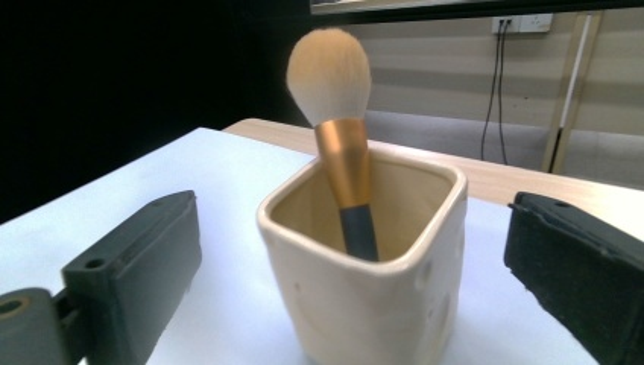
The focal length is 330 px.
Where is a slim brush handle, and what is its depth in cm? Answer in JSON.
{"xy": [356, 219], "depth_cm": 16.8}
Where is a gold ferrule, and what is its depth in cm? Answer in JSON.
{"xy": [340, 133], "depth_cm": 16.7}
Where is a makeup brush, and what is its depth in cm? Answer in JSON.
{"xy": [327, 72], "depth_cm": 16.2}
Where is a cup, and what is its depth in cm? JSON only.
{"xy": [372, 309], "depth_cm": 12.4}
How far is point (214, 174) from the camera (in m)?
0.424
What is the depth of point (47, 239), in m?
0.358
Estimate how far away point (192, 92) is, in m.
1.308
